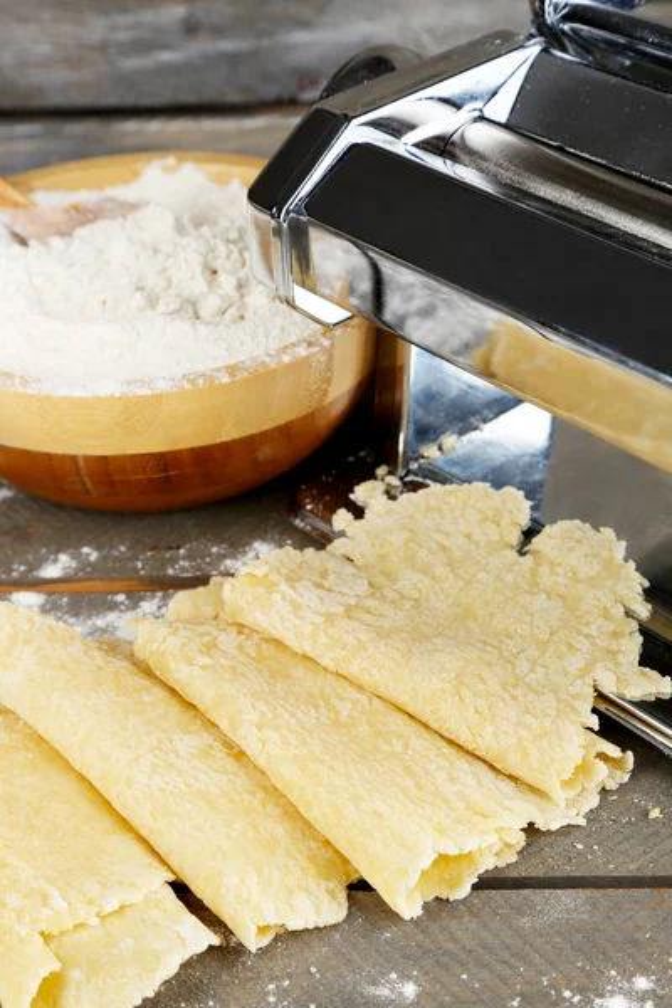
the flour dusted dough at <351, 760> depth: 562 mm
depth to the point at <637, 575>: 625 mm
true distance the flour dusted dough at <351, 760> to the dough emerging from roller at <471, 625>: 72 mm
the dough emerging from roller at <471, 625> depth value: 612 mm
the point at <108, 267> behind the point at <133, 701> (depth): 103 mm
